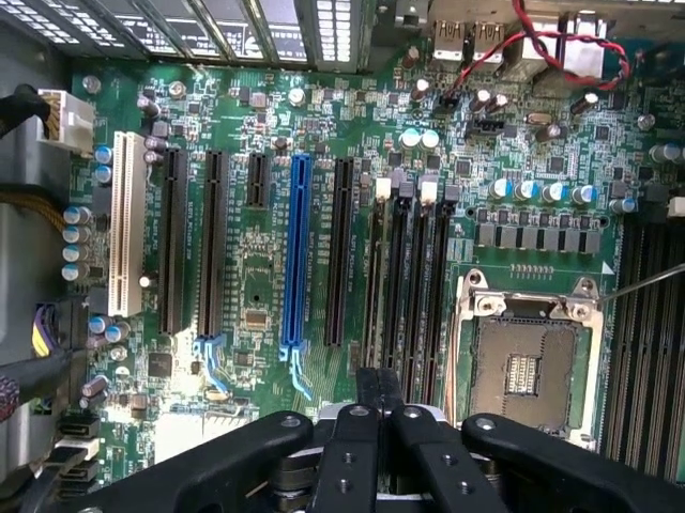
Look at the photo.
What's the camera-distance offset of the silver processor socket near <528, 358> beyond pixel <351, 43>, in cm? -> Roughly 3.7 cm.
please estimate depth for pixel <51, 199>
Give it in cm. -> Looks like 19.5 cm.
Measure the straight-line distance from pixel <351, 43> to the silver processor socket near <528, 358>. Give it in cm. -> Estimated: 16.8 cm.
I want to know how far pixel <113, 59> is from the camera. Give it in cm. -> The camera is 20.0 cm from pixel <113, 59>.
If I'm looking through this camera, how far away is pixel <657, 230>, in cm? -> Its depth is about 20.3 cm.
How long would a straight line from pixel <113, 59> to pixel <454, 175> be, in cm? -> Around 17.3 cm, point to point.
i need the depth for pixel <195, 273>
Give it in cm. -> About 20.7 cm from the camera.
